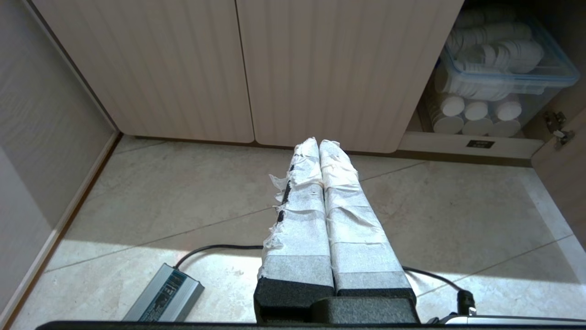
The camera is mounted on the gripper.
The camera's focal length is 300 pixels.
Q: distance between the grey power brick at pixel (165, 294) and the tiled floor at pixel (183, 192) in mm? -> 298
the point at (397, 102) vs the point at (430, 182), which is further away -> point at (430, 182)
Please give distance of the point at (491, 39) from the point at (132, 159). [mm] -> 1106
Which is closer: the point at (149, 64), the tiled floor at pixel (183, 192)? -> point at (149, 64)
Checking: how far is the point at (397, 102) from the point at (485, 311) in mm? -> 523
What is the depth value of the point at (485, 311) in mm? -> 680
